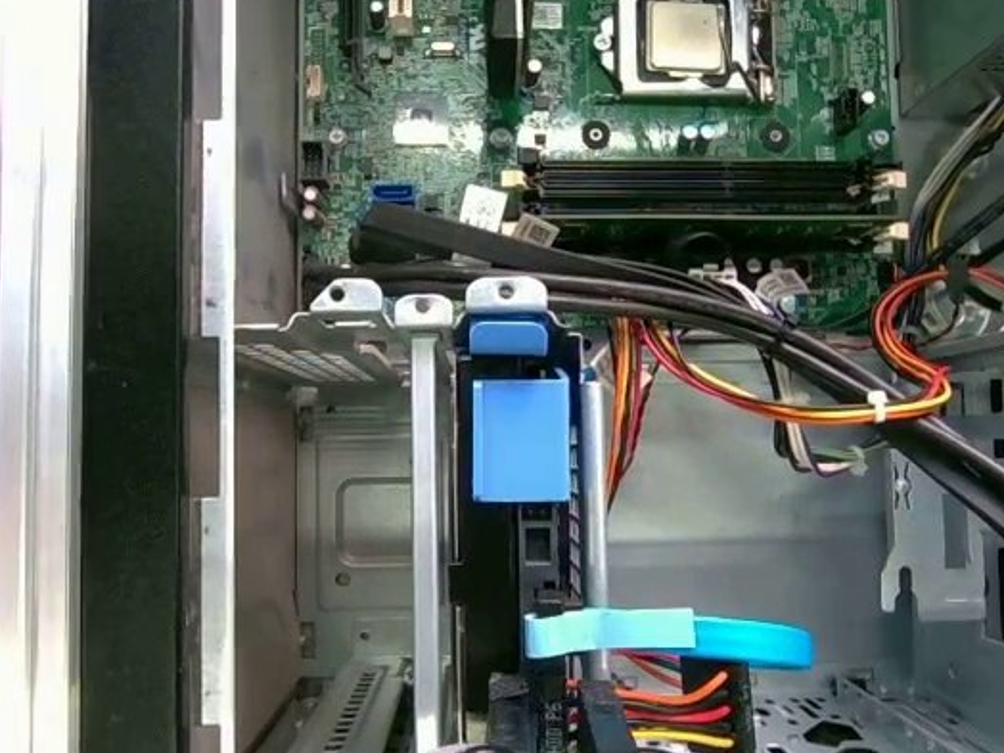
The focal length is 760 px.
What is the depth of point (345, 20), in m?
0.307
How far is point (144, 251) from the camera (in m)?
0.145
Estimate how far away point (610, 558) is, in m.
0.317
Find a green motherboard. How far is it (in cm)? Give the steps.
Pixel: (399, 110)
Edge pixels: (301, 102), (889, 102)
Size in pixels = 889 - 301 = 588 px
Actual size: about 24.4 cm
Depth = focal length * actual size / size in pixels = 760 * 24.4 / 588 = 31.5 cm
